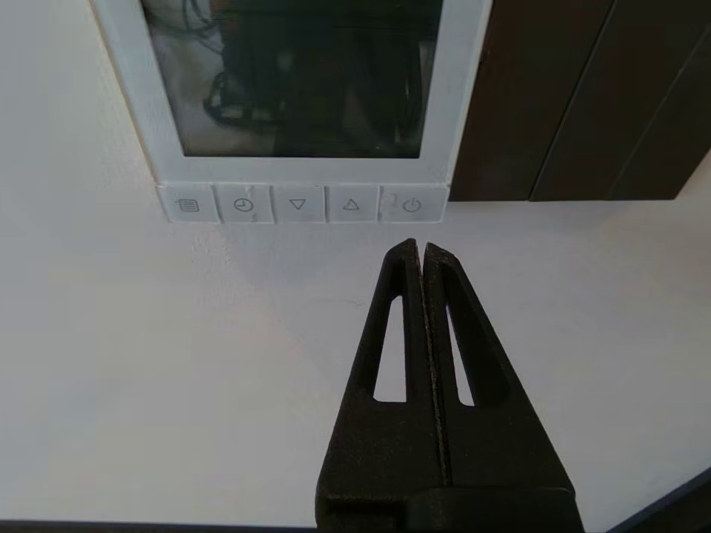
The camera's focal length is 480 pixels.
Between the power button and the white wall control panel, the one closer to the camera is the white wall control panel.
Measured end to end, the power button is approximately 20mm.
